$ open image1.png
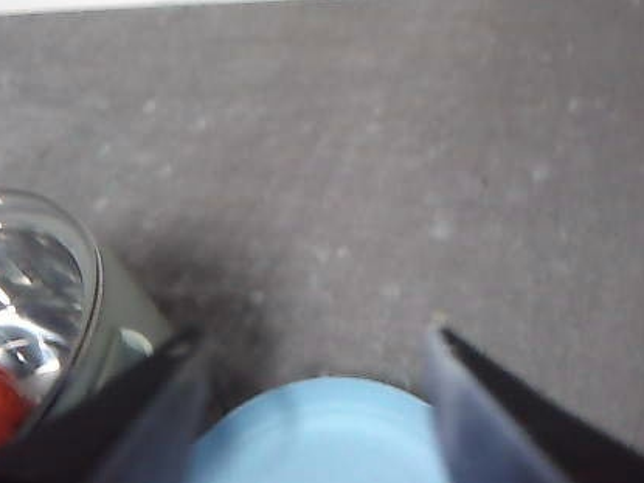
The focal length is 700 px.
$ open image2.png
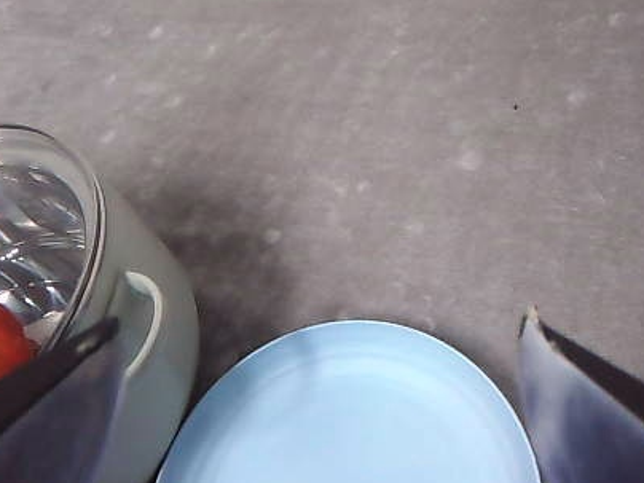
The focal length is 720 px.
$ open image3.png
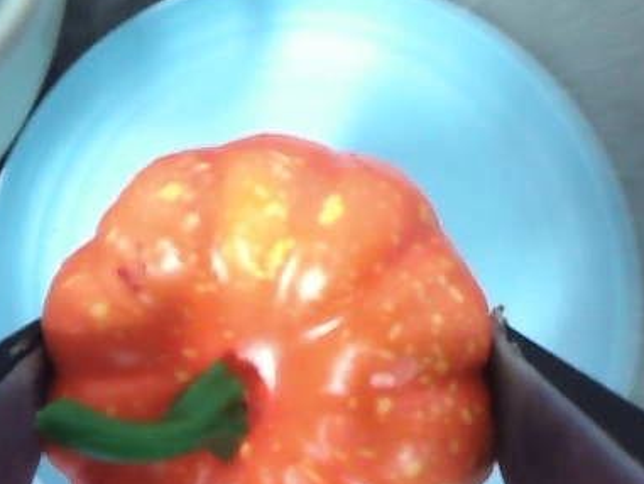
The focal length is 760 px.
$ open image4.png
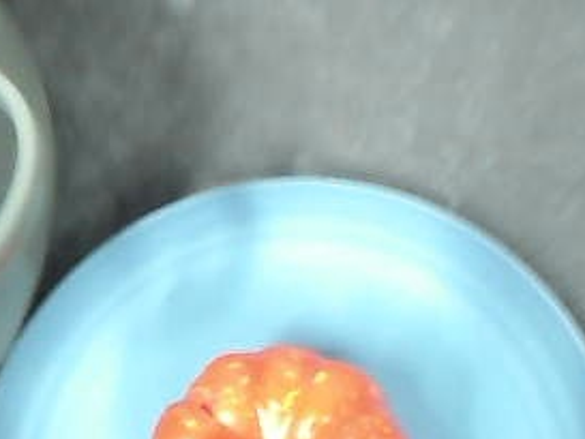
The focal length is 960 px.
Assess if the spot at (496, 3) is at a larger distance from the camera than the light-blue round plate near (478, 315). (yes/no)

Yes.

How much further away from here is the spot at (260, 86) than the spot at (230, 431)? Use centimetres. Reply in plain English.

Approximately 11.0 cm.

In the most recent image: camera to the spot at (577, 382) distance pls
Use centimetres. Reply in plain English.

The depth is 30.2 cm.

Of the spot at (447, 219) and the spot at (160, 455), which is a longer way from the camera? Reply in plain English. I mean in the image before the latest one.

The spot at (447, 219), I'd say.

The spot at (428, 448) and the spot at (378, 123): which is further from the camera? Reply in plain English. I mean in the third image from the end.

The spot at (378, 123) is deeper.

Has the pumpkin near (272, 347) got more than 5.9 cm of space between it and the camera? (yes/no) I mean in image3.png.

Yes.

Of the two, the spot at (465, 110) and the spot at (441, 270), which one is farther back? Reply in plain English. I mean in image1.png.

The spot at (465, 110) is the more distant one.

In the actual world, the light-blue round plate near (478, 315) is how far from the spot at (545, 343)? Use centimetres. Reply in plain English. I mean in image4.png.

2.4 cm

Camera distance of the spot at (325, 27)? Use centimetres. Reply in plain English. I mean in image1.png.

The camera is 74.3 cm from the spot at (325, 27).

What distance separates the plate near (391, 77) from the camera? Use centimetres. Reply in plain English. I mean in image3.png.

The depth is 26.5 cm.

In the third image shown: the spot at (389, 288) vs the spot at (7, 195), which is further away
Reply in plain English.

The spot at (7, 195) is the more distant one.

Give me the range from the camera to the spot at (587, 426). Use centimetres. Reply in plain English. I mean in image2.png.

Roughly 10.4 cm.

